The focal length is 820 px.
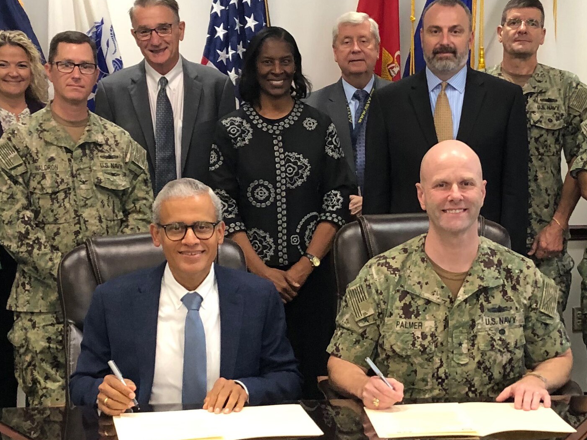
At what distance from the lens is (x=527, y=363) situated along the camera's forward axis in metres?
2.33

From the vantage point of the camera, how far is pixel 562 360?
2.26m

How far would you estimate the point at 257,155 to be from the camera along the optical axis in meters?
3.36

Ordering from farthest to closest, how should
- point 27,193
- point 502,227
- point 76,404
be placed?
point 27,193, point 502,227, point 76,404

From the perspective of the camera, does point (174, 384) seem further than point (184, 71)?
No

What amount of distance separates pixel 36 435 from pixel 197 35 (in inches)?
130

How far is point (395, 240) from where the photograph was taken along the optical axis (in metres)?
2.64

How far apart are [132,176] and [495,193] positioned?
4.85ft

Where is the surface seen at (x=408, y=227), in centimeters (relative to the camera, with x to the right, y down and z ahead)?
(38, 3, 267)

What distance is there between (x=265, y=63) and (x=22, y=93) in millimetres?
1207

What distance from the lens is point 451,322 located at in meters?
2.25

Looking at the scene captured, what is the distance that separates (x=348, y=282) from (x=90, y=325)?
0.81m

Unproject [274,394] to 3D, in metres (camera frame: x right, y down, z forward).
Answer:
(-0.05, 0.47, 2.23)

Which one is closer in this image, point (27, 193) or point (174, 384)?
point (174, 384)

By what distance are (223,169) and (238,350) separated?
4.03 ft

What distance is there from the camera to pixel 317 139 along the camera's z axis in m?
3.42

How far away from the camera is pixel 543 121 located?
376 centimetres

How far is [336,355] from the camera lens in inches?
90.8

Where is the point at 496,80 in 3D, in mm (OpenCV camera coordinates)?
(843, -579, 3390)

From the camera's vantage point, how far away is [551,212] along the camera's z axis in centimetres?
385

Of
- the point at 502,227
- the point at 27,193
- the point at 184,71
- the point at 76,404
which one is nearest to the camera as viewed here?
the point at 76,404

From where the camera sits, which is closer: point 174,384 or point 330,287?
point 174,384

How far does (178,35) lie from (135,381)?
6.53ft
